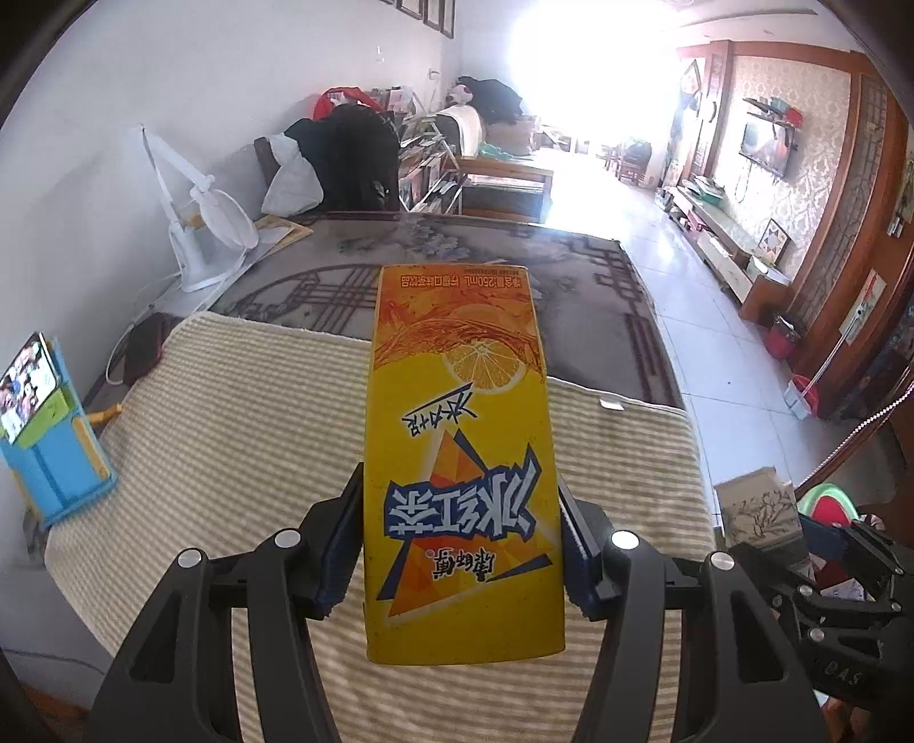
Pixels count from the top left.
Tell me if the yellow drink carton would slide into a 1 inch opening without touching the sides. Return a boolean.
False
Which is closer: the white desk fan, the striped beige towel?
striped beige towel
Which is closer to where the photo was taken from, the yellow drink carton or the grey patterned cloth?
yellow drink carton
